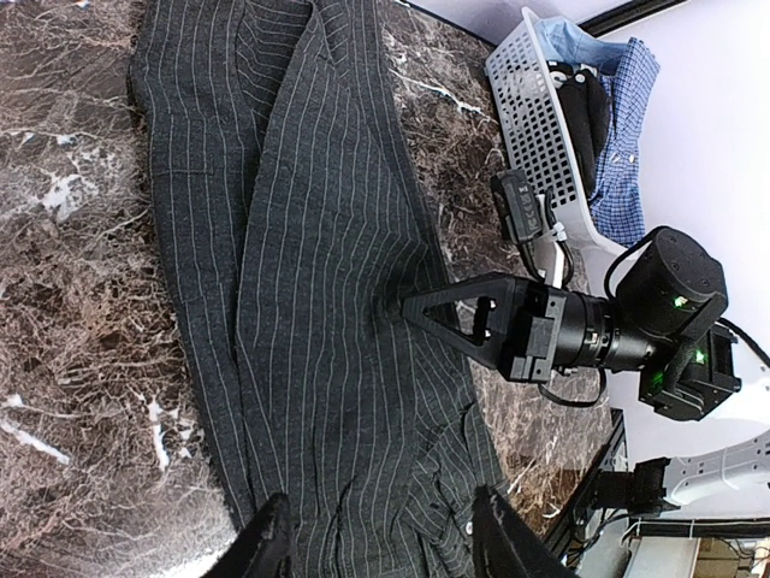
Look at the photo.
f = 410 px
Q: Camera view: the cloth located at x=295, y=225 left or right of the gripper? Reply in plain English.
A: For alignment with the cloth located at x=295, y=225, the direction of travel is left.
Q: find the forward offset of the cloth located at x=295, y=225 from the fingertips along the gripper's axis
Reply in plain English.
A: For the fingertips to be even with the cloth located at x=295, y=225, the arm must advance 18 cm.
